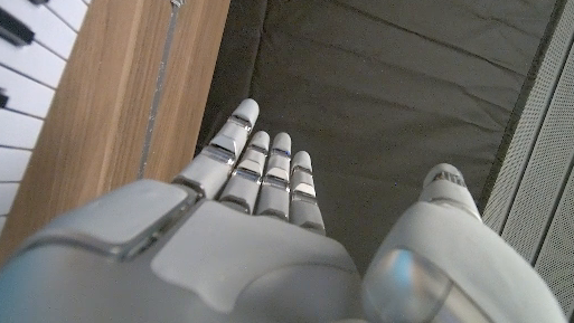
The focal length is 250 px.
depth of the spot at pixel (402,98) (cm): 65
closer: the spot at pixel (31,134) or the spot at pixel (43,170): spot at pixel (31,134)
depth gap the spot at pixel (546,146) vs the spot at pixel (317,2) (cm): 58
closer to camera (the spot at pixel (170,176) vs the spot at pixel (478,159)): spot at pixel (170,176)
the spot at pixel (402,98) distance from the spot at pixel (43,170) (cm): 69
